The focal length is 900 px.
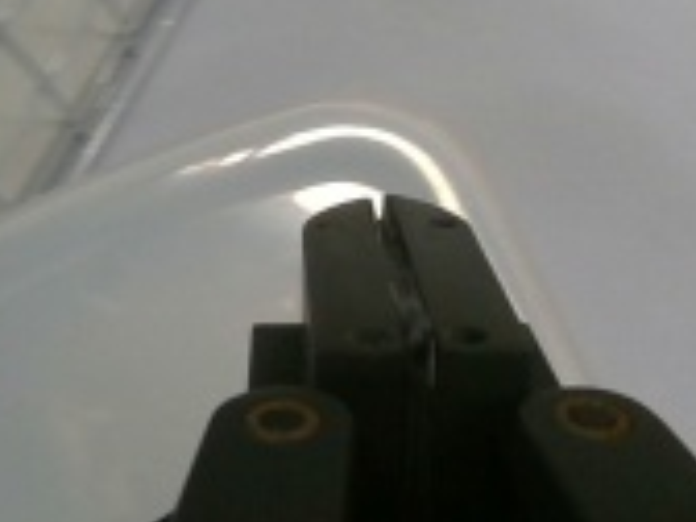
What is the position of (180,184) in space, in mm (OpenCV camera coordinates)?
(-43, -20, 227)

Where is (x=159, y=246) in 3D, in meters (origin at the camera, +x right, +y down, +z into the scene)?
(-0.047, -0.004, 0.224)

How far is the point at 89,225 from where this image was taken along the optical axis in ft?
0.74

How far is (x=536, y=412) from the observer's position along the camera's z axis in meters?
0.07

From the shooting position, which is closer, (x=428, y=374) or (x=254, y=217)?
(x=428, y=374)

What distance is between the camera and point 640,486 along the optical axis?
6.5 centimetres

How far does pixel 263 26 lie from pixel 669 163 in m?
0.11

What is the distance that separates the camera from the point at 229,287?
22.1 centimetres

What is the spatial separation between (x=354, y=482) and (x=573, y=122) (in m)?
0.18

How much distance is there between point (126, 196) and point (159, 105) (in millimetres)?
26

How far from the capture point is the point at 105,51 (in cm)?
22.3

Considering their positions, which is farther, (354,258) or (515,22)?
(515,22)

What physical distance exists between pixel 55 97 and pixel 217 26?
4.7 centimetres

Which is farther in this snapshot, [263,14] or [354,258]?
[263,14]

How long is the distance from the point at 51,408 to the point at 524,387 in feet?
0.54

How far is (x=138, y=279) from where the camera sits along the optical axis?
222 mm

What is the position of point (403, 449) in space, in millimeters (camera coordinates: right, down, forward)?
(5, 16, 80)

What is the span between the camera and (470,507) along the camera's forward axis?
0.08m

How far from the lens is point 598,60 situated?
0.23m

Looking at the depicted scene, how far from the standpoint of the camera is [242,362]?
217 mm
